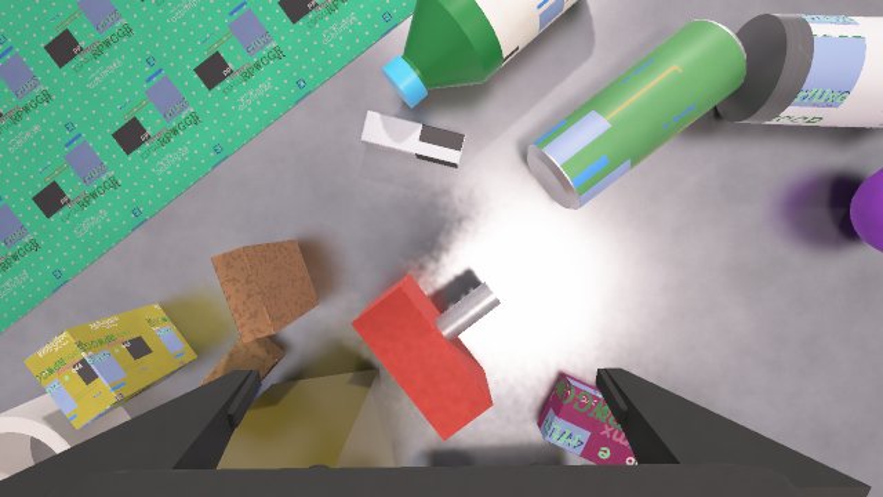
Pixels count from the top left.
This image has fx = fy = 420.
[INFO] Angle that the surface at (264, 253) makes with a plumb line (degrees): 0
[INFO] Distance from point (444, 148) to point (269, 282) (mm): 140
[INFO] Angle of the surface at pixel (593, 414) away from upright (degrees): 90
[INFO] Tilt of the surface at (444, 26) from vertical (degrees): 57
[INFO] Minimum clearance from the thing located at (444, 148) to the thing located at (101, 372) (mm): 196
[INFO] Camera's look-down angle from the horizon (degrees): 86
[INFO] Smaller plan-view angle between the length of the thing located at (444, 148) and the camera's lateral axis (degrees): 14
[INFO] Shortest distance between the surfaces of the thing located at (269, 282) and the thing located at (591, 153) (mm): 174
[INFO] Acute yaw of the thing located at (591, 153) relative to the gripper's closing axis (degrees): 38
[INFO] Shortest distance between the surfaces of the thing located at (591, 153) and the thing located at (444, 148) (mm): 43
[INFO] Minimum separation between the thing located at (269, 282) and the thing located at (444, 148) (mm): 86
